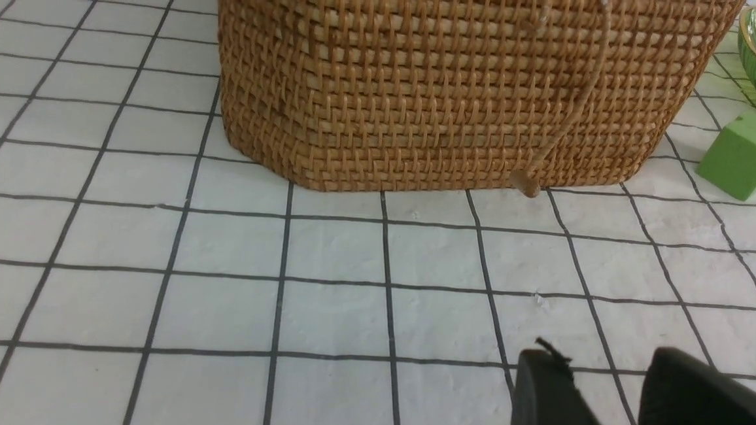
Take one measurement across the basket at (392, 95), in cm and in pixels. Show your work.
True size ≈ 24.6 cm
Edges: (221, 98), (686, 98)
Apparent size = 686 - 221 = 465 px
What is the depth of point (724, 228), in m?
0.339
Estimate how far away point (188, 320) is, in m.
0.246
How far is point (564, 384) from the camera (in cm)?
9.7
